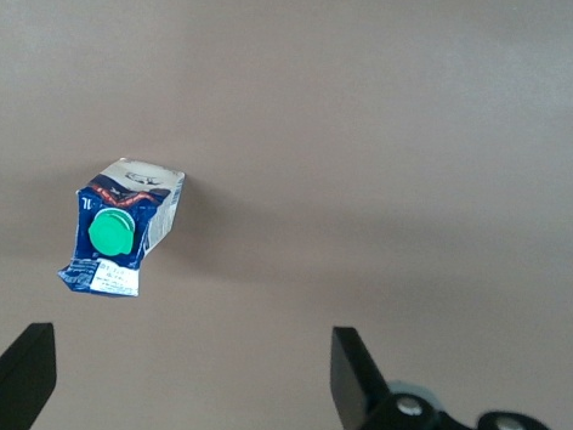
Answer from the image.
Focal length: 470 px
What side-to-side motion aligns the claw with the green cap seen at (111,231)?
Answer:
Left: 7.3 centimeters.
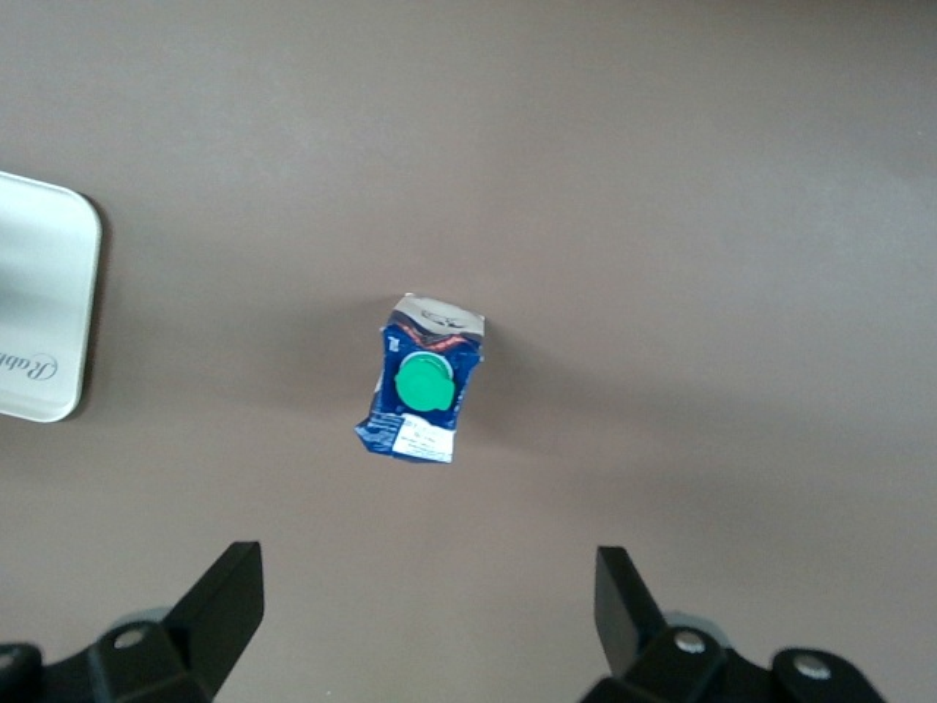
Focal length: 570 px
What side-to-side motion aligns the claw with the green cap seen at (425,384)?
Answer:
Left: 1.5 centimeters.
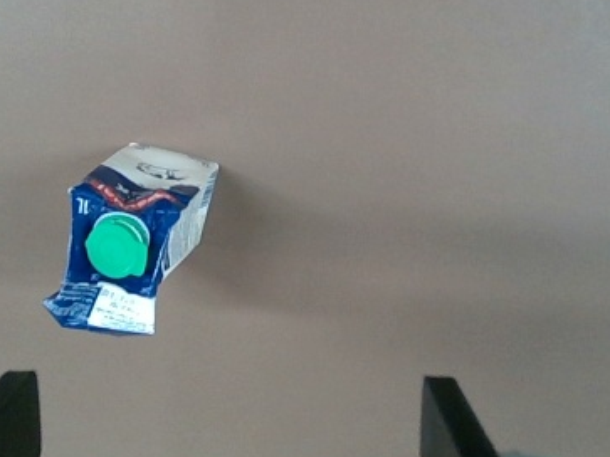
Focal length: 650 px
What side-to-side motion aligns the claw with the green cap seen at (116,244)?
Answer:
Left: 7.3 centimeters.
